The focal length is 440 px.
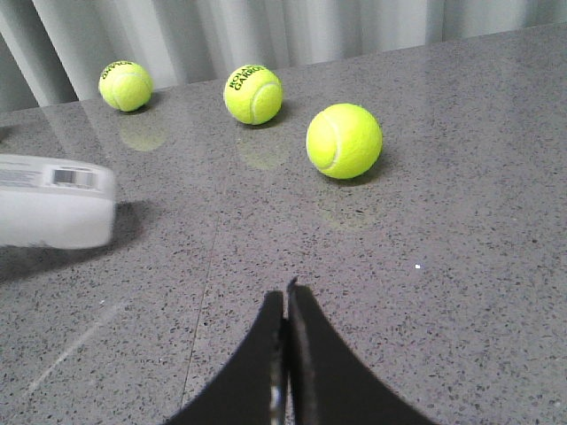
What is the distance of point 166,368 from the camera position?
0.273 metres

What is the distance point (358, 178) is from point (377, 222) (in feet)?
0.212

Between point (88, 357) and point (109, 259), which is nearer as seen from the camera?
point (88, 357)

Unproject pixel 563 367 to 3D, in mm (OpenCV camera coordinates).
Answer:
(151, 88, 234)

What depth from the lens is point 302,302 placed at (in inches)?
4.08

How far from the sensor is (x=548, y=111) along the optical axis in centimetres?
43.7

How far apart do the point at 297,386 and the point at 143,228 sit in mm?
328

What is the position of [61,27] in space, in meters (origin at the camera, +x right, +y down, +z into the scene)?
(-0.316, -0.252, 0.636)

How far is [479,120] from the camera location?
443 millimetres

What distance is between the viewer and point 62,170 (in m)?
0.334

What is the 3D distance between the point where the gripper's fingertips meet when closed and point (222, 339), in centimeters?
18.1

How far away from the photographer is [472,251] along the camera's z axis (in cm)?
30.9

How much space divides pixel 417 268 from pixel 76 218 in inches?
9.59

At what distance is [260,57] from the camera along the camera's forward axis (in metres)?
0.665

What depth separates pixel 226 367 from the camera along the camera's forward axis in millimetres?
78

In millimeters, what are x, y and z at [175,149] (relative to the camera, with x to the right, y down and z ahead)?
(-121, -61, 504)

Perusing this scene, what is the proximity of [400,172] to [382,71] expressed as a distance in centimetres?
23.8

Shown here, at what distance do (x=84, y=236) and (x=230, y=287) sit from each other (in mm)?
113

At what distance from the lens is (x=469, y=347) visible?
252 mm

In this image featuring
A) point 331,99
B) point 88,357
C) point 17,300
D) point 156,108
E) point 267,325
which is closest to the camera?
point 267,325

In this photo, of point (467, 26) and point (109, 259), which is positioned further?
point (467, 26)

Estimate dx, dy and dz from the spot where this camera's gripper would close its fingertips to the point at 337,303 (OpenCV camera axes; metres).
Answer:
(0.035, 0.036, 0.175)

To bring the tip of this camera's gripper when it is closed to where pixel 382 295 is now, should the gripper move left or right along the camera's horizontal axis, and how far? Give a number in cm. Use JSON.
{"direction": "right", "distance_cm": 6.5}

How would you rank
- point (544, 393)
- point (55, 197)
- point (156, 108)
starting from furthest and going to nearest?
point (156, 108)
point (55, 197)
point (544, 393)

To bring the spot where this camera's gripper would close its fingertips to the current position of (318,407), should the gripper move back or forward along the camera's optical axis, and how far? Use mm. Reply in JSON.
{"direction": "back", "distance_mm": 52}

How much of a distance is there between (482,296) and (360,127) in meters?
0.162

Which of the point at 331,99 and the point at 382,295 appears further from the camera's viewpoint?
the point at 331,99
